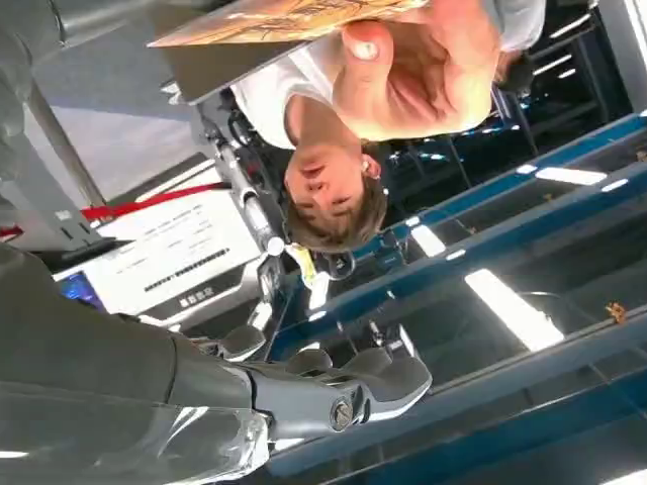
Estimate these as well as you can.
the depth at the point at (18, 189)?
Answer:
127.3 cm.
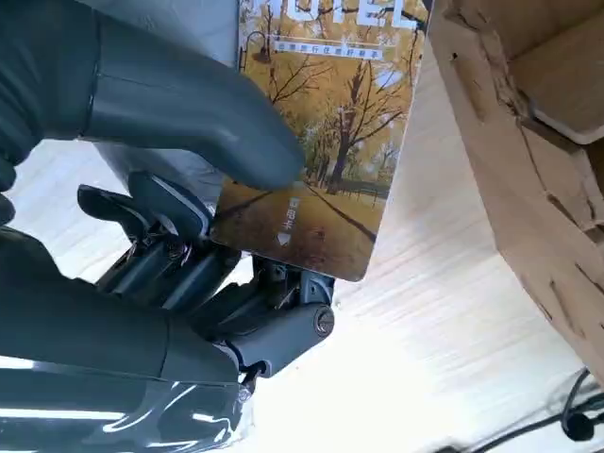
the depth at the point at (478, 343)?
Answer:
29.4 cm.
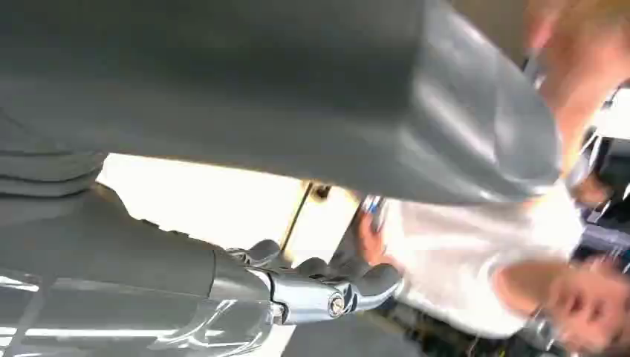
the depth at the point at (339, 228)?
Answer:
57.3 cm.
